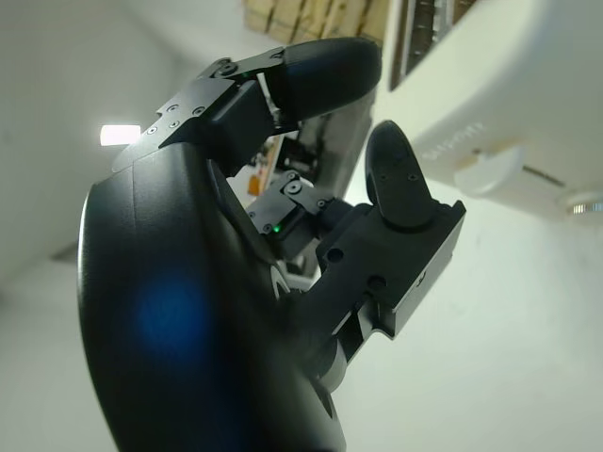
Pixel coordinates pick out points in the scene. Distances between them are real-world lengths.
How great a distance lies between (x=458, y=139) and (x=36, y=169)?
387.2cm

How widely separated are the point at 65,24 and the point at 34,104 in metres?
0.86

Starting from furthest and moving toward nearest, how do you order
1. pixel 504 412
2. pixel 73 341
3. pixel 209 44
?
1. pixel 209 44
2. pixel 73 341
3. pixel 504 412

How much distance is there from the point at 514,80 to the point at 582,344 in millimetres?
197

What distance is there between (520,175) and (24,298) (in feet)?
12.64

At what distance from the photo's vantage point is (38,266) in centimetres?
306.2

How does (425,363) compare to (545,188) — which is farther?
(425,363)

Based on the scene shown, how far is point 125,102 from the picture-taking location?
11.856ft

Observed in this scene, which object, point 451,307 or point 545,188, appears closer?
point 545,188

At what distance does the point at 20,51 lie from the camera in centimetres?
241.5

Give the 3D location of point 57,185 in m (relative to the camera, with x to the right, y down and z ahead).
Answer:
(-2.622, -0.371, 3.082)

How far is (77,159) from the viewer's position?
3.21m

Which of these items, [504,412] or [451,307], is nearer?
[504,412]

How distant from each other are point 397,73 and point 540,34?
12.2cm

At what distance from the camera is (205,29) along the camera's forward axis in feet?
13.08

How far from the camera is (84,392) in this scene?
2.18m

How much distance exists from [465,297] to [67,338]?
3.29 m

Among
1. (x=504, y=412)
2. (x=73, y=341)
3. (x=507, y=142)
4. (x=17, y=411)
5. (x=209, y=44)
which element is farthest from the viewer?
(x=209, y=44)

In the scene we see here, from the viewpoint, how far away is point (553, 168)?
0.15m

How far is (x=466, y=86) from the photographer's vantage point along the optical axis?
124 mm

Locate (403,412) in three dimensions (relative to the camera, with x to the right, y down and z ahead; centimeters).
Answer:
(13.4, 23.8, 34.0)

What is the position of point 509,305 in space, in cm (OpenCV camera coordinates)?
(19.1, 7.7, 24.7)

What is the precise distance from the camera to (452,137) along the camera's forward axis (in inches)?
5.71
